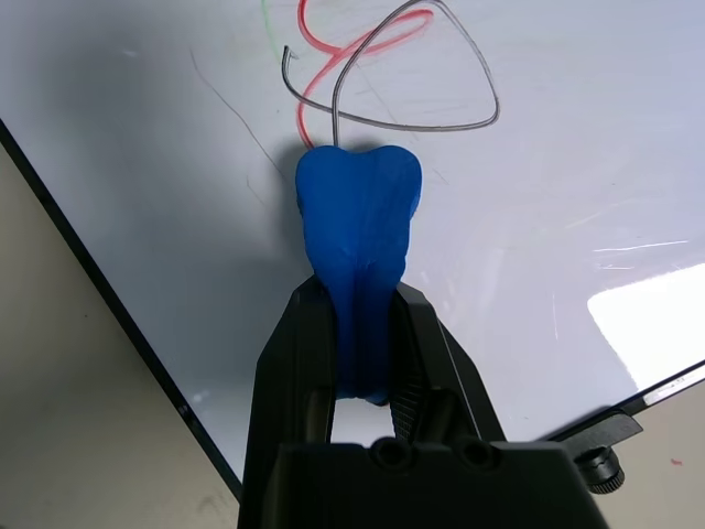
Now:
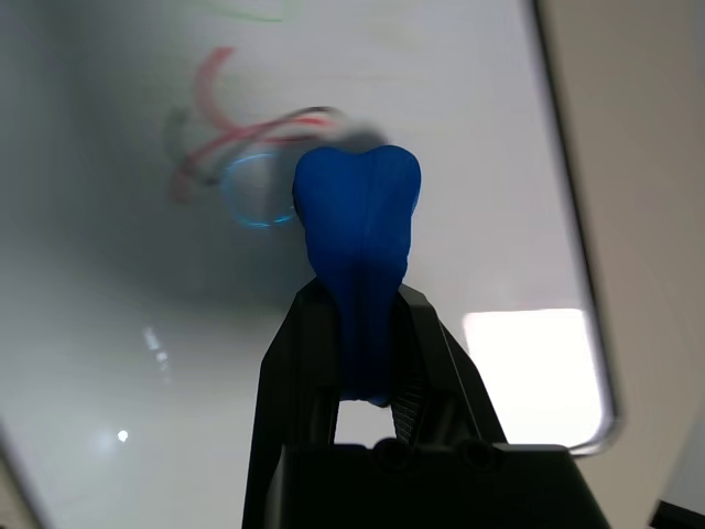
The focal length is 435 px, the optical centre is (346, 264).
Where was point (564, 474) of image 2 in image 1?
on the gripper
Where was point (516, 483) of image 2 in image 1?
on the gripper
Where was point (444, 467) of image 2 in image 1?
on the gripper
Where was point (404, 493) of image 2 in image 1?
on the gripper
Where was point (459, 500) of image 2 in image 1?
on the gripper
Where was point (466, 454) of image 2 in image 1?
on the gripper
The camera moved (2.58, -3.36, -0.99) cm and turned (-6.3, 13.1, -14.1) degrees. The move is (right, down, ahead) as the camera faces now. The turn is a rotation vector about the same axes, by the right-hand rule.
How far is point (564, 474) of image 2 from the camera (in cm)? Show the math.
In image 1: it moves with the camera, so can't triangulate
Estimated depth ≈ 6.5 cm
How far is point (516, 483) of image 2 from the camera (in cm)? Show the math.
In image 1: it moves with the camera, so can't triangulate
Estimated depth ≈ 6.4 cm
